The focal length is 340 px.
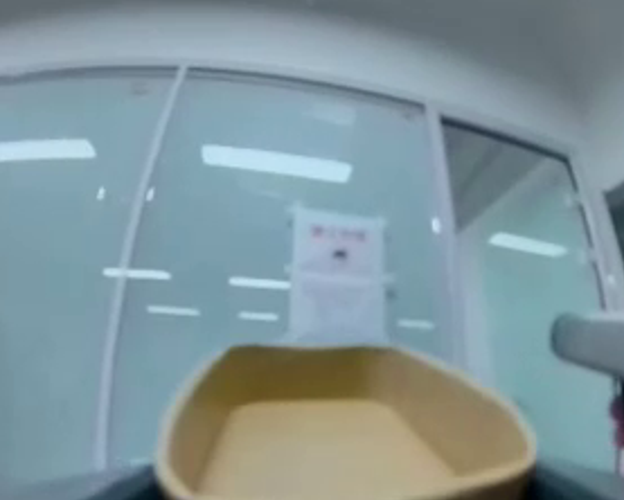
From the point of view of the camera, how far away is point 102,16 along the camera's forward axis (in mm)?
1447

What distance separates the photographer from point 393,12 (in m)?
1.79

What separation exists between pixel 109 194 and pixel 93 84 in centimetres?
59.4

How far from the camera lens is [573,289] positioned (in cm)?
131.1

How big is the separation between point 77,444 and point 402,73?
1928 mm

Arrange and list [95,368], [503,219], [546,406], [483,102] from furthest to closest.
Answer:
[483,102] → [503,219] → [546,406] → [95,368]

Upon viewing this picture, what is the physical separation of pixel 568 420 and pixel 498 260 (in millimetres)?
736

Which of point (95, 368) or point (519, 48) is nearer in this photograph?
point (95, 368)

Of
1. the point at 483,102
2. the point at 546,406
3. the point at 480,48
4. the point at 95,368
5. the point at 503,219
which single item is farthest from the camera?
the point at 480,48

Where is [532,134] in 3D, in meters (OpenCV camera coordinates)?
(1.140, -0.644, 1.565)

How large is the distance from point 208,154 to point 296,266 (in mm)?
519

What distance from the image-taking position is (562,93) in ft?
5.94

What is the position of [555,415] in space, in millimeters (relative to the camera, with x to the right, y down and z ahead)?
(962, 635, 1046)

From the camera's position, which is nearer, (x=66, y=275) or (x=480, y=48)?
(x=66, y=275)

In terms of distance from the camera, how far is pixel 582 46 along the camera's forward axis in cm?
168.3

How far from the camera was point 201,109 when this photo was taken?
1.26 m

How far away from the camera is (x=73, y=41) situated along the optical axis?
53.24 inches

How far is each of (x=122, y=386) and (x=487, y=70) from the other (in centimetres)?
224.1

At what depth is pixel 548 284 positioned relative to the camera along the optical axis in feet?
4.25

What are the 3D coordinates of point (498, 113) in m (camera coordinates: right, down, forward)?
(0.941, -0.728, 1.572)

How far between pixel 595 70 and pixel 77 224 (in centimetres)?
272.2

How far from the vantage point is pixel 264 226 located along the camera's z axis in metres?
1.10

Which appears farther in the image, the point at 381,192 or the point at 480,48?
the point at 480,48
